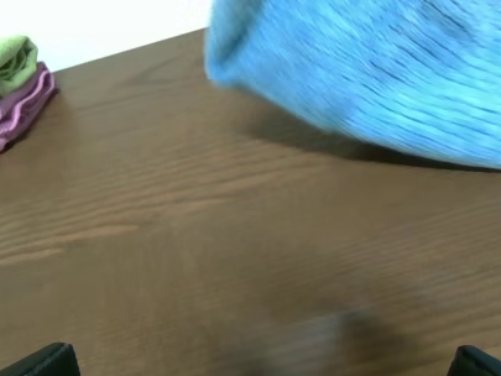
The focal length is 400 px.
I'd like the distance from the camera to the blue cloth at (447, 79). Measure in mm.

257 millimeters

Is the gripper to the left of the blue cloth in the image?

Yes

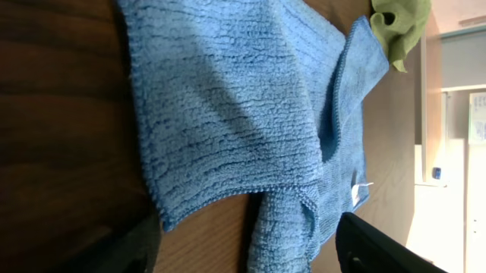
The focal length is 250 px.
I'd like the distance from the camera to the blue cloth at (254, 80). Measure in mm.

118 millimeters

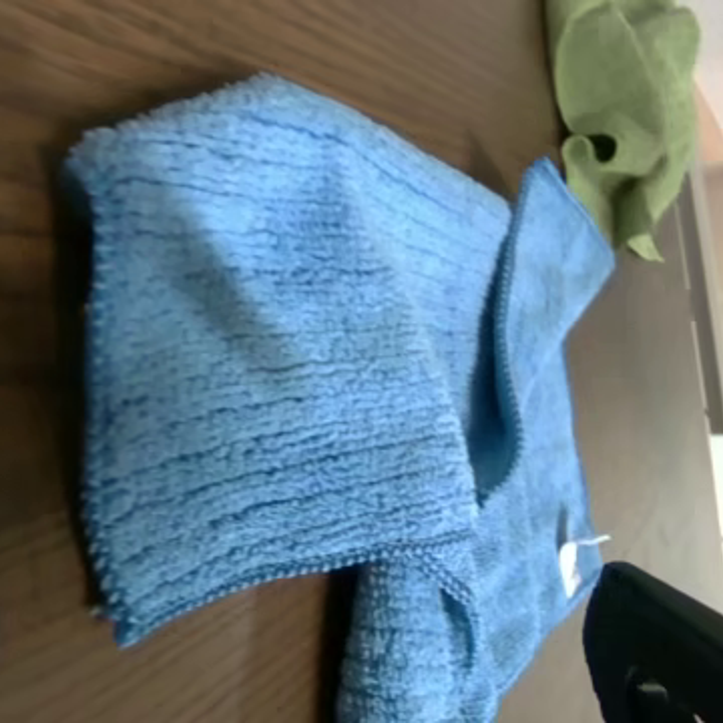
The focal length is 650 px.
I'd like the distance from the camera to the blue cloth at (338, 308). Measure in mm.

154 millimeters

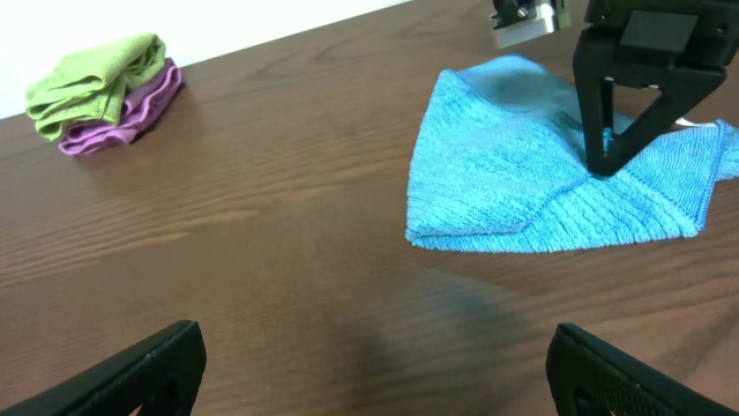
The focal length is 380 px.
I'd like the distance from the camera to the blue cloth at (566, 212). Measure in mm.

250 millimeters

